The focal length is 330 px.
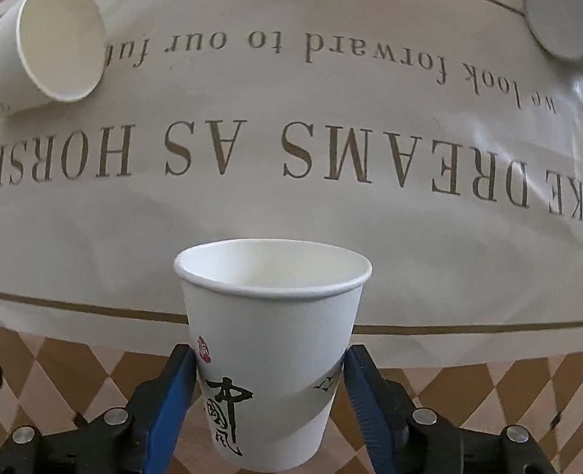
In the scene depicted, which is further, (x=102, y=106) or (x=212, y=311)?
(x=102, y=106)

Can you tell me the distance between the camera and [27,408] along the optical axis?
0.159 m

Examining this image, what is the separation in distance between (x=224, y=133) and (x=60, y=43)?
0.104 m

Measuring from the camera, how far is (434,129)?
0.162 m

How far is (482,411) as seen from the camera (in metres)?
0.170

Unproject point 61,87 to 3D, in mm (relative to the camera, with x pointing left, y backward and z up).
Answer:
(111, -123, 78)

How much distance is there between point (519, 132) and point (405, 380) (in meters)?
0.166

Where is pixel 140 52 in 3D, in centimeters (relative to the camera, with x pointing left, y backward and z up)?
(8.3, -15.4, 10.8)

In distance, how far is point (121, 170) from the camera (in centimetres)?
15.7

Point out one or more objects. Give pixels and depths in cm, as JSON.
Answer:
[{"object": "white cup", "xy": [271, 359], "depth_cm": 9.3}]

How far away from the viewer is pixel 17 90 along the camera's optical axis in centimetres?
10.6

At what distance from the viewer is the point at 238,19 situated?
0.155 meters

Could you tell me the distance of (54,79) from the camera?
11.8 cm

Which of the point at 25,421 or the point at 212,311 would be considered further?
the point at 25,421

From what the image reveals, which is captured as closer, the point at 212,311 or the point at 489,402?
the point at 212,311

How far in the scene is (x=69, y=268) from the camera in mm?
157

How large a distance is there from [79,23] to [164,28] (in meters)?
0.050

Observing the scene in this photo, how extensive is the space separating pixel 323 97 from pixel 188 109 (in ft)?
0.227
